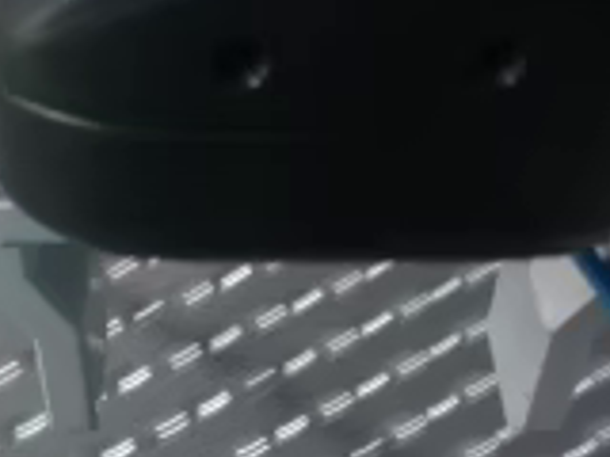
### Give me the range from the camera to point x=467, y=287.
32.7 cm

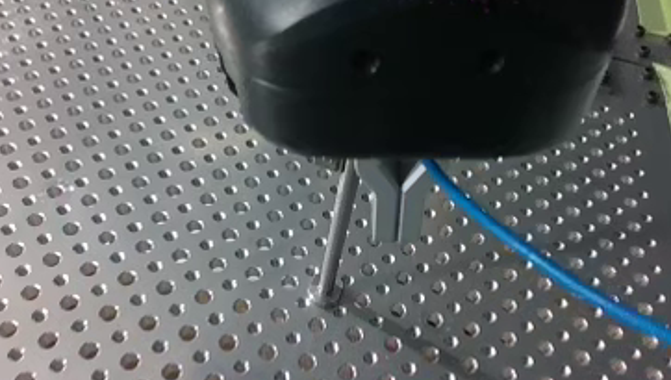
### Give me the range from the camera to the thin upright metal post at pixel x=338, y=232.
25.2 cm

